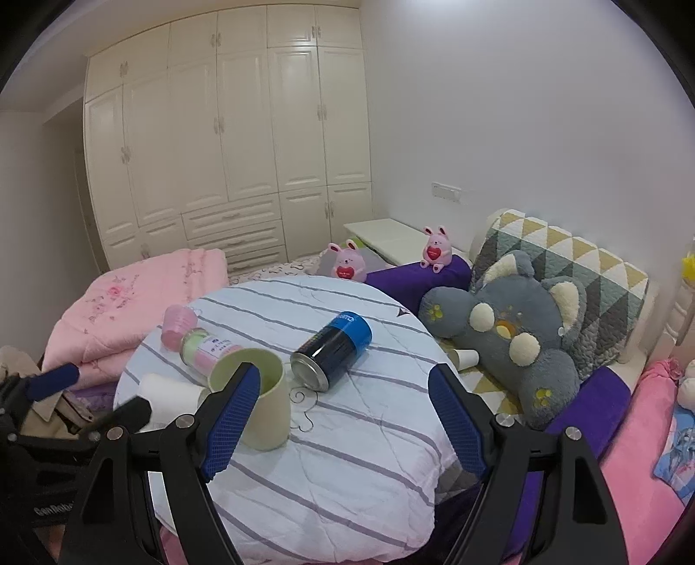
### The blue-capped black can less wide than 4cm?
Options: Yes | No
No

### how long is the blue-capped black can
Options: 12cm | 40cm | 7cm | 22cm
12cm

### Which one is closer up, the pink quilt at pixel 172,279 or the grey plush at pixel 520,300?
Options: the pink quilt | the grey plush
the grey plush

